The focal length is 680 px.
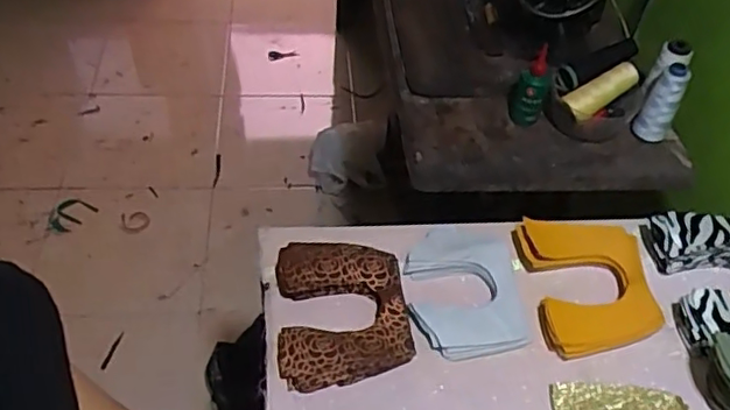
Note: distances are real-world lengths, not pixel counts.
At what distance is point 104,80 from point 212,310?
1.027 m

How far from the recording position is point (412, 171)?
3.006ft

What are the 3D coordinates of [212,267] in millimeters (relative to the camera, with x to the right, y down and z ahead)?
(-381, 156, 1699)

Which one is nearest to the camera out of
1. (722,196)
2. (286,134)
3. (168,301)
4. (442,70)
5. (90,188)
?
(722,196)

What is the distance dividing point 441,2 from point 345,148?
0.790m

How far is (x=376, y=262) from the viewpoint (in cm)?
74.1

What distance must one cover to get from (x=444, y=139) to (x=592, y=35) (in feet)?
1.253

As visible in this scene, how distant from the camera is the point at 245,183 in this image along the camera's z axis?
1.904 meters

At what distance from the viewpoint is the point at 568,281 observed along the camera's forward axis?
2.535 feet

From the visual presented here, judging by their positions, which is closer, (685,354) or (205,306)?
(685,354)

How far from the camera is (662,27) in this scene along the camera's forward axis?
1.053 metres

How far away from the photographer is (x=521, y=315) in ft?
2.366

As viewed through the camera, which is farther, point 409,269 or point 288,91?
point 288,91

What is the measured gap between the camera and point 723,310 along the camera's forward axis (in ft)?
2.321

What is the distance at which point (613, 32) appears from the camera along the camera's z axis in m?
1.153

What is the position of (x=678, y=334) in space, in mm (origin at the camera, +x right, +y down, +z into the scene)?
(334, 139, 724)

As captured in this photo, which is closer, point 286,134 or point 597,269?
point 597,269

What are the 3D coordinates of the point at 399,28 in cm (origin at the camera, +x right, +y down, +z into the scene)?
(5.4, -27.5, 105.7)

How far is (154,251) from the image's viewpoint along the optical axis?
1.733 metres

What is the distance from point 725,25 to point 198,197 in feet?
4.461

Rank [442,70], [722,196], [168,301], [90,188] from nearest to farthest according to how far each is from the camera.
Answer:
1. [722,196]
2. [442,70]
3. [168,301]
4. [90,188]

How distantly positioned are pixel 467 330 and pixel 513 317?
0.173 ft

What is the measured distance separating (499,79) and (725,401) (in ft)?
1.800
